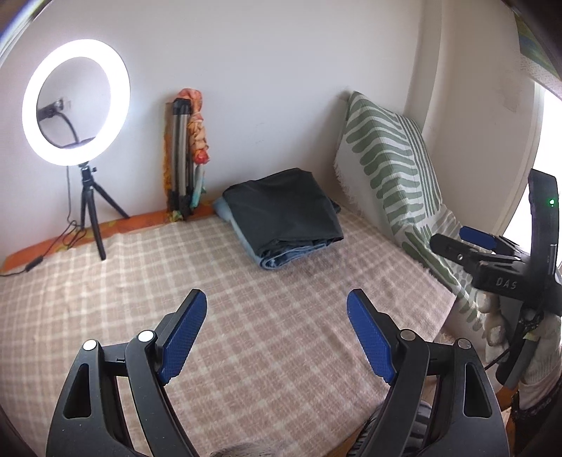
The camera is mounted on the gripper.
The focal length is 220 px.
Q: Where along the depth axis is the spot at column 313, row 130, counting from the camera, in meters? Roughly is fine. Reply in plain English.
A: From the lens, the spot at column 313, row 130 is about 0.70 m away.
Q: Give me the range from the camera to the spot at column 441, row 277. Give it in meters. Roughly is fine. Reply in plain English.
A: The z-distance from the camera to the spot at column 441, row 277 is 0.50 m.
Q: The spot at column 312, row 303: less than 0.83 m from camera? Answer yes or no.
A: yes
